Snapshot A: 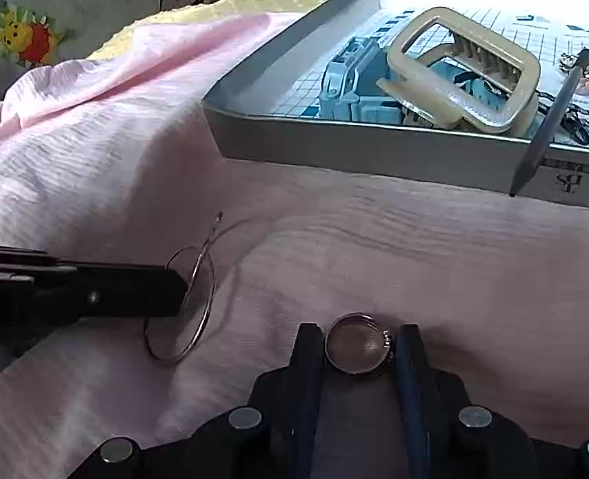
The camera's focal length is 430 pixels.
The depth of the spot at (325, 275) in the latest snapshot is 14.7 centimeters.
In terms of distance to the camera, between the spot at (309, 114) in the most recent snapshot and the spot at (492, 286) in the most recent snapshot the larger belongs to the spot at (309, 114) in the most recent snapshot.
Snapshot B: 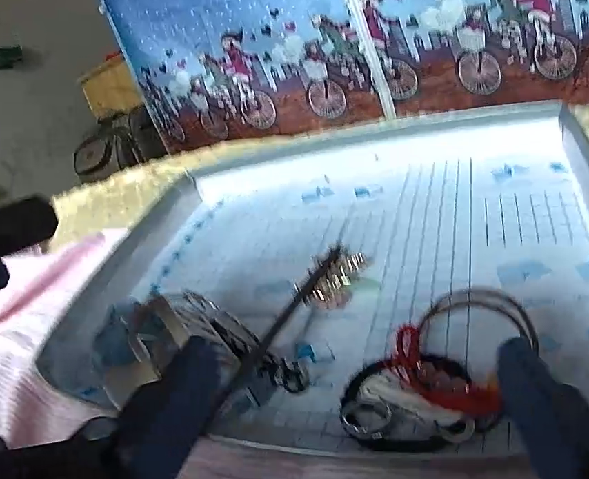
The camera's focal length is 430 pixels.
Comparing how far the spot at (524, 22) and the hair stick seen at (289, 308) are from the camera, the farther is the spot at (524, 22).
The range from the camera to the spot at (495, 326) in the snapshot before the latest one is 11.4 centimeters.
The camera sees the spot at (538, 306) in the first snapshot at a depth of 11.3 centimeters.
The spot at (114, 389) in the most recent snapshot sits 18.4 centimeters from the camera.
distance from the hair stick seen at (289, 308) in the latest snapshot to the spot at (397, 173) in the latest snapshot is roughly 16.1 centimeters
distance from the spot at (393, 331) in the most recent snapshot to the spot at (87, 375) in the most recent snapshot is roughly 21.6 centimeters
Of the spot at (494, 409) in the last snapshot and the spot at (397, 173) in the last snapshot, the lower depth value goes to the spot at (494, 409) in the last snapshot.
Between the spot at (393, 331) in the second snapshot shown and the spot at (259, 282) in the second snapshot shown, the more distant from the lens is the spot at (259, 282) in the second snapshot shown.
